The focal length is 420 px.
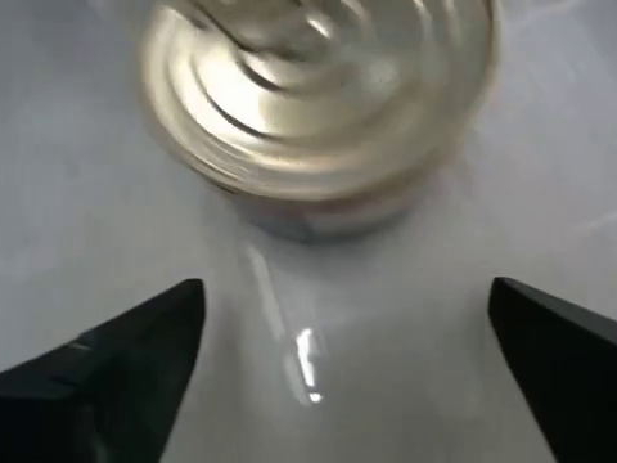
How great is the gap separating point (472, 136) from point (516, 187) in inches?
0.81

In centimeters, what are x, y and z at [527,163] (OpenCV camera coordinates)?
(6.6, -2.0, 12.3)

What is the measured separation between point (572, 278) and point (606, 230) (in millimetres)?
18

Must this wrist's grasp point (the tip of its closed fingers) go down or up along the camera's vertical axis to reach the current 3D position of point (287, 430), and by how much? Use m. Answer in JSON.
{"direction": "down", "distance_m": 0.034}

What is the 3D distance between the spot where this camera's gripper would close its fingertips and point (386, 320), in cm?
1.2

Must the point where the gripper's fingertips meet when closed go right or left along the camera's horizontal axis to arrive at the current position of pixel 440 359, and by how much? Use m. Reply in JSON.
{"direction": "right", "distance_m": 0.022}

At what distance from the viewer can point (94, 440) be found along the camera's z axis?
62 millimetres

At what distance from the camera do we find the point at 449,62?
8.5 cm

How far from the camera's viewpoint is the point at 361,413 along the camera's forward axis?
0.356 ft

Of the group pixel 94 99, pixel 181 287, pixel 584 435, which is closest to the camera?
pixel 584 435

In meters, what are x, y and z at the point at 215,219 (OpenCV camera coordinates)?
(-0.029, -0.004, 0.131)

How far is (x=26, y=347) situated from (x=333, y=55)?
0.398 ft

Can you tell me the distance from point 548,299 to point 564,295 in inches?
1.04

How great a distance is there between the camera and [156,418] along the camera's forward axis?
8.0 centimetres

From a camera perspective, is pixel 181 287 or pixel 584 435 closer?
pixel 584 435

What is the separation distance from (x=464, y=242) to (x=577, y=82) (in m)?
0.066

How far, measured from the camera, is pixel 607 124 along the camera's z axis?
12.4 cm

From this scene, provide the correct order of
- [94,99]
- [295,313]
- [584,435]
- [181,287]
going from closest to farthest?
[584,435]
[181,287]
[295,313]
[94,99]

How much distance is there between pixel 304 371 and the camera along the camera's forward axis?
0.372 ft

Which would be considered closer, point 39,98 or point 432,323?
point 432,323

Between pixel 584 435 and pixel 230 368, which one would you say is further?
pixel 230 368

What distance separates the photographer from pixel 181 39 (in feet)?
0.346

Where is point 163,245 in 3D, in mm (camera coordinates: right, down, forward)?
(-45, 4, 130)

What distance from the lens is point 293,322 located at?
4.64 inches

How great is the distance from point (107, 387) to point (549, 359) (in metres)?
0.082

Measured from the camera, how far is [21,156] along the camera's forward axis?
0.149 metres

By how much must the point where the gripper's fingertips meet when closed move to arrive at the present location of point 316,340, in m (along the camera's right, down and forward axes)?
(-0.011, 0.012, 0.007)
